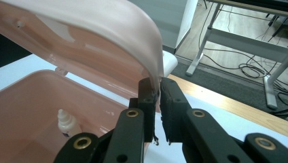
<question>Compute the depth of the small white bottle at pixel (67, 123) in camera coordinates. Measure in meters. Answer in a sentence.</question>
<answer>The camera is separated from the small white bottle at pixel (67, 123) by 0.25 meters.</answer>
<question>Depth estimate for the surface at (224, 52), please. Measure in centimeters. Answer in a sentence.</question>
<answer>From the viewpoint of this photo, the surface at (224, 52) is 190 centimeters away.</answer>
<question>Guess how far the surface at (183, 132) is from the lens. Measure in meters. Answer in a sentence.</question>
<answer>The estimated depth of the surface at (183, 132) from the camera is 0.07 meters.</answer>
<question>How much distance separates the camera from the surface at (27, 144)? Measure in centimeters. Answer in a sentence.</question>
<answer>The surface at (27, 144) lies at roughly 27 centimeters from the camera.</answer>
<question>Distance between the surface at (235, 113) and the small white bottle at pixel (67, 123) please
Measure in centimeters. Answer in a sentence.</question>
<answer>The 3D distance between the surface at (235, 113) and the small white bottle at pixel (67, 123) comes to 41 centimeters.</answer>
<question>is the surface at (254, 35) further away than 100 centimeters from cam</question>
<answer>yes</answer>
